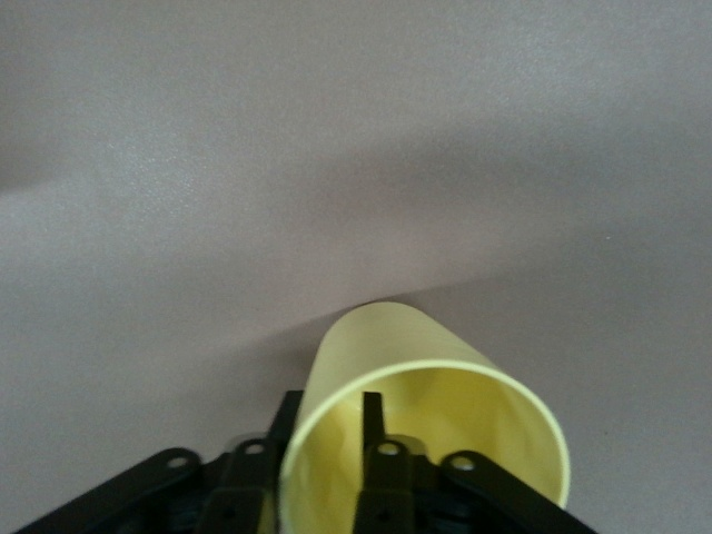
> From this vantage point, how far off is point (229, 77) (mm)? Just the number.
162
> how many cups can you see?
there's just one cup.
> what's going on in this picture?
a black gripper has one finger inside a yellow cup and the other outside it, over a plain grey surface.
> depth from camera for point (175, 352)
Use mm. Just the number.
185
> Estimate the camera's range to the cup at (445, 423). Use mm. Just the number.
171
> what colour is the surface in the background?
plain grey
